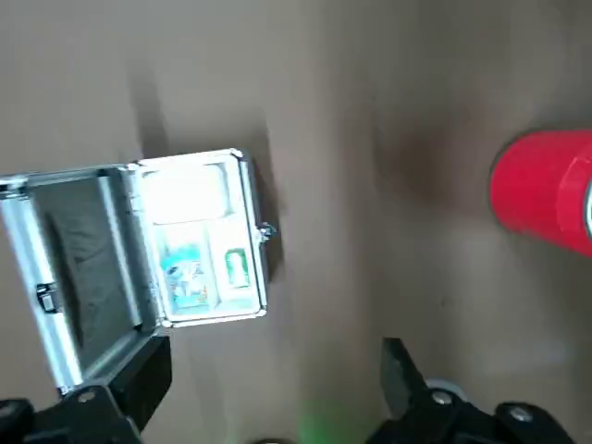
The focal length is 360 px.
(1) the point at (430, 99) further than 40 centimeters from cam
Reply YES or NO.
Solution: YES
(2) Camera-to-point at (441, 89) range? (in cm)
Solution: 59.8 centimeters
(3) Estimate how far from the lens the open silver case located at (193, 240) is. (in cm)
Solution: 54.0 centimeters
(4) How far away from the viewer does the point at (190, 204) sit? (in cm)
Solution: 51.5 centimeters
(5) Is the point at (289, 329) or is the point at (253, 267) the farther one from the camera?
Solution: the point at (289, 329)
